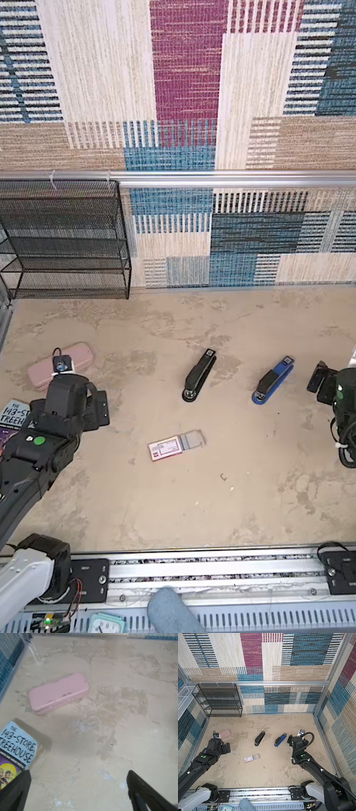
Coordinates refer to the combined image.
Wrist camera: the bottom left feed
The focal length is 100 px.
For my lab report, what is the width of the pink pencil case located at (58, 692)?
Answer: Looks like 2.7 in.
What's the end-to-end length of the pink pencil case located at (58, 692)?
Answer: I'd say 6.4 in.
